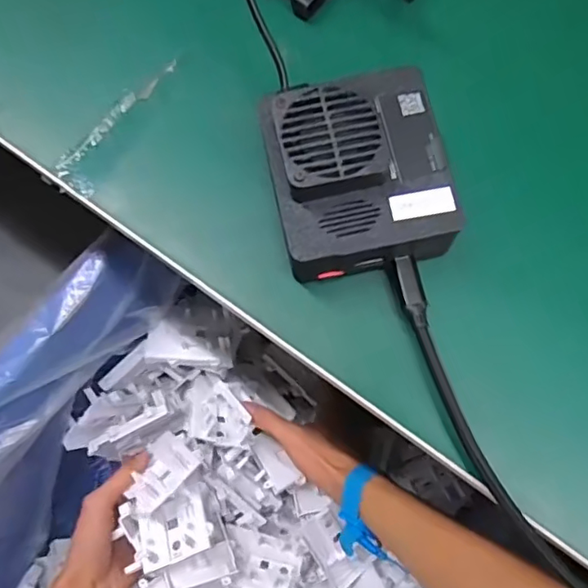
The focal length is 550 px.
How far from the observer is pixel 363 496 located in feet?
1.425

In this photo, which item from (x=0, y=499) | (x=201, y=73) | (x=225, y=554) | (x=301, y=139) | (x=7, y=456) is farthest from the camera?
(x=0, y=499)

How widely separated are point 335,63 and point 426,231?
4.99 inches

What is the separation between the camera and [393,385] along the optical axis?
0.789 ft

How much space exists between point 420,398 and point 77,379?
0.331m

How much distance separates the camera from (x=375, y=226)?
0.223m

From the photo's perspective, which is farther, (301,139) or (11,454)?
(11,454)

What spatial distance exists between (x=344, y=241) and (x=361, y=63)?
129 mm

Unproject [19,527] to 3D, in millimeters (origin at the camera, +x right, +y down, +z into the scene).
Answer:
(-293, 250, 595)

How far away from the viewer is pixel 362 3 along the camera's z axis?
0.954 feet

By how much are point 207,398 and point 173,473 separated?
0.080 m

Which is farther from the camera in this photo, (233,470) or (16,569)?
(16,569)

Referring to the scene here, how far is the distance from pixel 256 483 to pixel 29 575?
0.891 ft

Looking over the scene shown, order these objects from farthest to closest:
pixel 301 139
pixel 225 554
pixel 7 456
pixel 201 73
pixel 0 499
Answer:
pixel 0 499 → pixel 225 554 → pixel 7 456 → pixel 201 73 → pixel 301 139

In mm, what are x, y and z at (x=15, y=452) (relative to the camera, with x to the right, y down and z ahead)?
(-218, 124, 439)

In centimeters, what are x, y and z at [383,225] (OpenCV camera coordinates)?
(3.6, -2.7, 22.3)

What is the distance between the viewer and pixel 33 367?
41.5 cm

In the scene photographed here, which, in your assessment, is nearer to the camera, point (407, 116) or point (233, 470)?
point (407, 116)

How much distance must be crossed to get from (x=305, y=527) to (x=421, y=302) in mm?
373

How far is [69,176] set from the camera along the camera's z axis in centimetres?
27.1

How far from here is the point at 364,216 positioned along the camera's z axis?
0.224 metres

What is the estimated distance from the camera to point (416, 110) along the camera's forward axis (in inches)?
9.25

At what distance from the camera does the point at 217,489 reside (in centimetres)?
50.9
